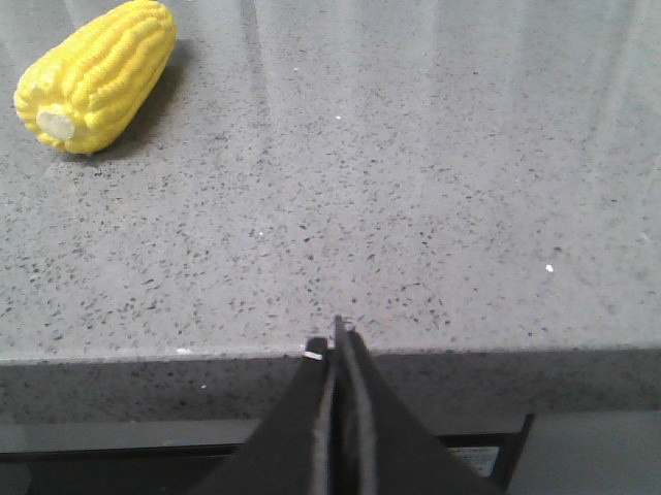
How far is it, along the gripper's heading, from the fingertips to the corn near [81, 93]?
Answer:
0.150 meters
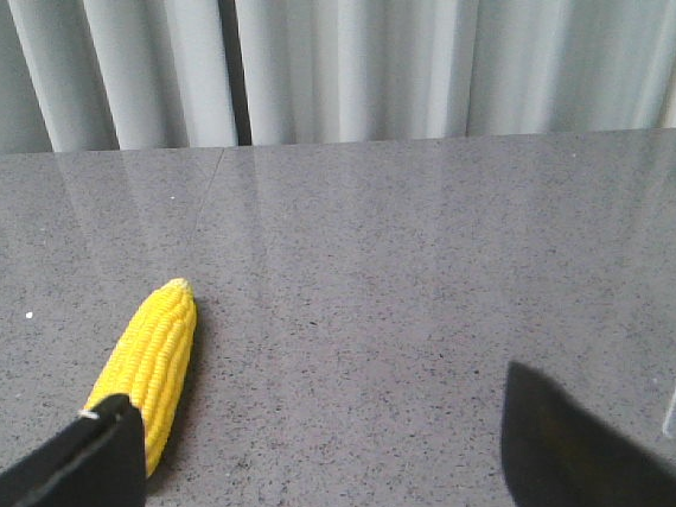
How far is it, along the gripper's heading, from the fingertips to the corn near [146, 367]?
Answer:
0.213 meters
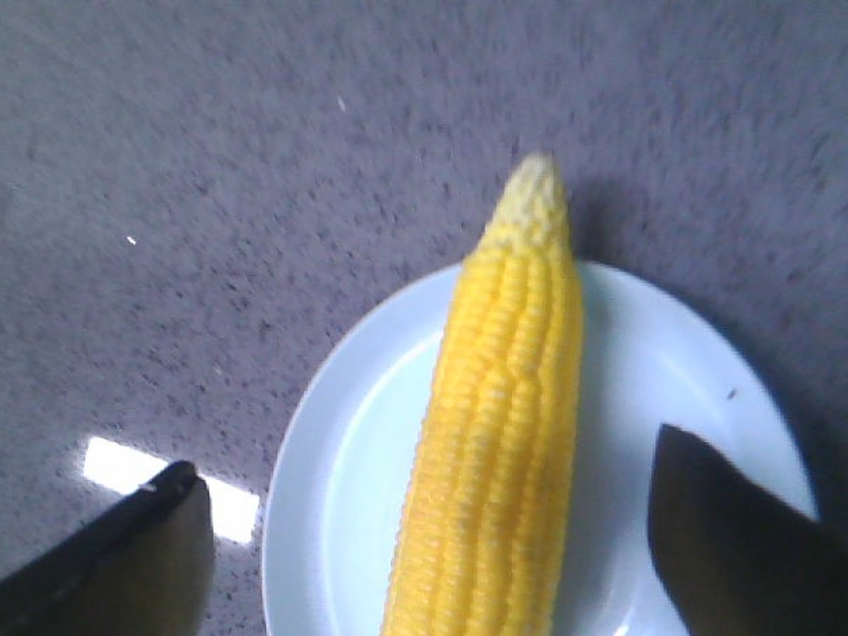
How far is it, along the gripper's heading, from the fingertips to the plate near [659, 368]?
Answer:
0.093 meters
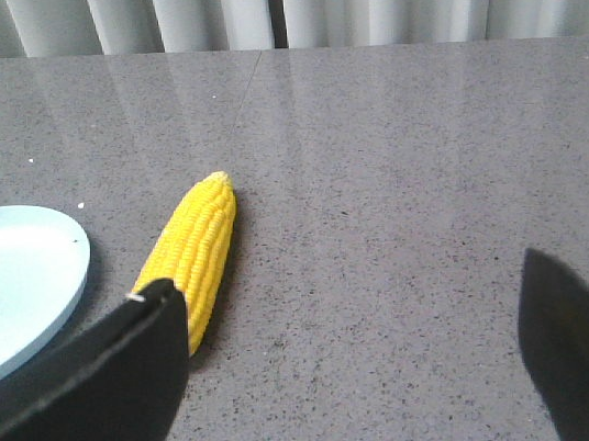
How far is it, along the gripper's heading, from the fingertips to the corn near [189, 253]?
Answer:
0.213 meters
